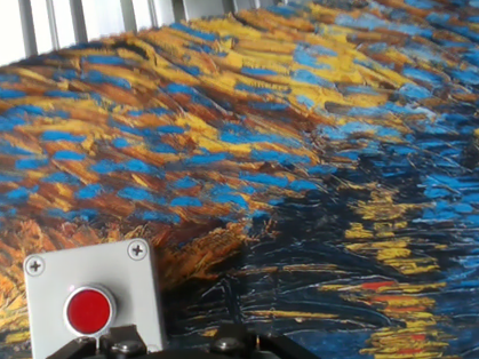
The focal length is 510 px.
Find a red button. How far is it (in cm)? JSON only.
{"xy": [88, 305], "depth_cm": 29.1}
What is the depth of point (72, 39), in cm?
40.2
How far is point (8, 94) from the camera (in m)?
0.396
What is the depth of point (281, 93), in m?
0.397
